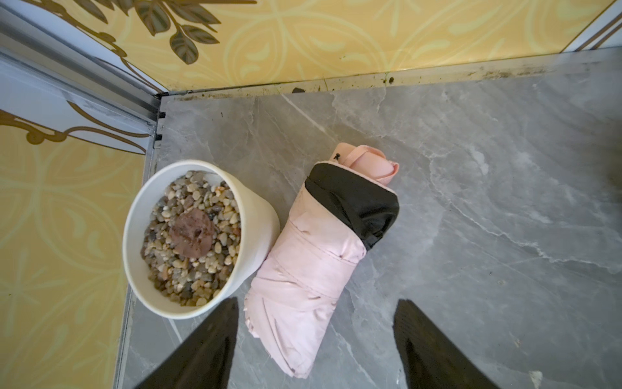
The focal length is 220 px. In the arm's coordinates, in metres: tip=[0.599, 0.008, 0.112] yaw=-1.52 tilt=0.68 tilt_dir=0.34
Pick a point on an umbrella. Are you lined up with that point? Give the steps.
Umbrella: pixel (313, 256)
Going straight down, the gripper lands at: (332, 280)
Error right in the image ≈ -0.011 m
Error up in the image ≈ 0.016 m
Image right, in the arm's axes = (cos(yaw), sin(yaw)) = (cos(-1.52), sin(-1.52)) = (0.051, -0.999)
Image up, in the arm's axes = (-sin(yaw), cos(yaw)) = (0.999, 0.051)
Move = error right * image right + error up * image up = -0.011 * (0.051, -0.999) + 0.016 * (0.999, 0.051) = (0.015, 0.012) m
New position = tip + move = (0.599, 0.008) + (0.015, 0.012) = (0.614, 0.020) m
Length of the move = sqrt(0.015^2 + 0.012^2) = 0.019 m
Lined up (within 0.02 m)? 0.019 < 0.02, so yes
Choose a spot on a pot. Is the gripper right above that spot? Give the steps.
Pot: pixel (261, 216)
Going straight down, the gripper lands at: (332, 280)
Error right in the image ≈ -0.048 m
Error up in the image ≈ 0.041 m
Image right, in the arm's axes = (cos(yaw), sin(yaw)) = (cos(-1.52), sin(-1.52)) = (0.051, -0.999)
Image up, in the arm's axes = (-sin(yaw), cos(yaw)) = (0.999, 0.051)
Move = error right * image right + error up * image up = -0.048 * (0.051, -0.999) + 0.041 * (0.999, 0.051) = (0.039, 0.050) m
New position = tip + move = (0.599, 0.008) + (0.039, 0.050) = (0.638, 0.058) m
Length of the move = sqrt(0.039^2 + 0.050^2) = 0.063 m
Lined up (within 0.02 m)? 0.063 >= 0.02, so no
